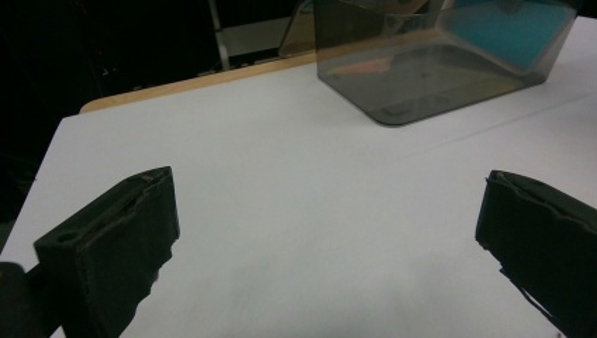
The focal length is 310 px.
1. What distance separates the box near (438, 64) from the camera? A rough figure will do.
about 27 cm
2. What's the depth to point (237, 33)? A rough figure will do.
about 168 cm
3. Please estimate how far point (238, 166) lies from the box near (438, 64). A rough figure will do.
about 20 cm
